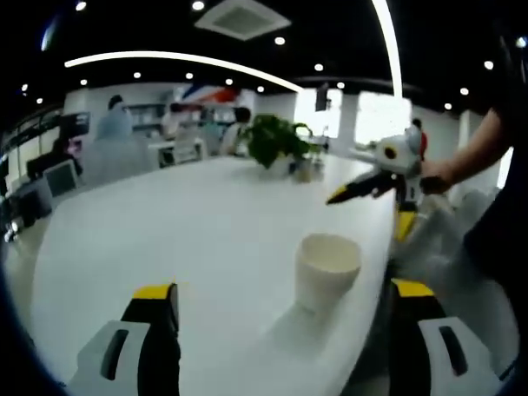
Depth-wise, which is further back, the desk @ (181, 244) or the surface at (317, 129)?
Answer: the surface at (317, 129)
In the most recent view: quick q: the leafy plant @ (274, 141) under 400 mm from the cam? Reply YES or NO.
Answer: NO
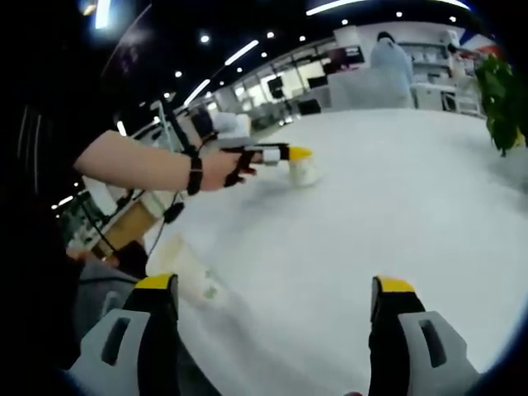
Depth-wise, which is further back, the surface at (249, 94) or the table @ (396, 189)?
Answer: the surface at (249, 94)
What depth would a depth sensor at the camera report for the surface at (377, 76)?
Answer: 674 mm
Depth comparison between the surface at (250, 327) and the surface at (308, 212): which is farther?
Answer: the surface at (308, 212)
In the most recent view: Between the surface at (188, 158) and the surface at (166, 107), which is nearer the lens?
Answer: the surface at (188, 158)
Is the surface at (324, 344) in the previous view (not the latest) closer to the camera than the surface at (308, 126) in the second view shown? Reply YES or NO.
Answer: YES
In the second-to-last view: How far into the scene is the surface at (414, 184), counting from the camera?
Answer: 233 mm
